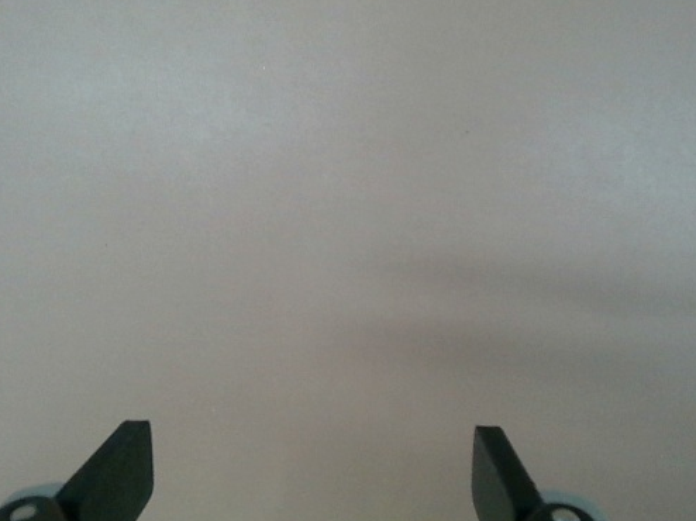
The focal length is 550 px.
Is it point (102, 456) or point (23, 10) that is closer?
point (102, 456)

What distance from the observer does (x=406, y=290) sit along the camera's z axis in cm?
65.0

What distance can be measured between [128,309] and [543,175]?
1.679 feet

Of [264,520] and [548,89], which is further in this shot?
[264,520]

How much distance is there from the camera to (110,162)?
2.038 feet

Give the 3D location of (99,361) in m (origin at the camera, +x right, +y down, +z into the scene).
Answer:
(-0.299, 0.121, 0.656)

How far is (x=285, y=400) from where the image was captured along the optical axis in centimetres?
66.7

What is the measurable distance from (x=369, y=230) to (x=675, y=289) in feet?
1.238

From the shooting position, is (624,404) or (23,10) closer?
(23,10)

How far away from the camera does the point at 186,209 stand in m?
0.631

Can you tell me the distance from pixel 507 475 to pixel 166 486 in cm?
66.0

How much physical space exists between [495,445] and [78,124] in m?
0.623

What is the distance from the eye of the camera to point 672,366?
670mm

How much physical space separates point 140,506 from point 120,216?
541 mm

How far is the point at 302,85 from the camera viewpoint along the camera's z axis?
0.613 metres

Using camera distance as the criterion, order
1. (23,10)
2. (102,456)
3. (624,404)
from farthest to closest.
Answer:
(624,404)
(23,10)
(102,456)

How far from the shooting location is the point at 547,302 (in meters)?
0.655

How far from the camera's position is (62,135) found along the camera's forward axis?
61.6 centimetres

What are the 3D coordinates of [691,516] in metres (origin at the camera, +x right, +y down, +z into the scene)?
(0.438, 0.326, 0.698)

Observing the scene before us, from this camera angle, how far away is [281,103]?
61.5 centimetres

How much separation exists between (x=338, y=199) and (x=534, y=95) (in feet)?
0.834

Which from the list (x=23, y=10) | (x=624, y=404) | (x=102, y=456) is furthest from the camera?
(x=624, y=404)

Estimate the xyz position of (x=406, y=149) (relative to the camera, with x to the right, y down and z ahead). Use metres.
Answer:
(0.067, -0.127, 0.626)
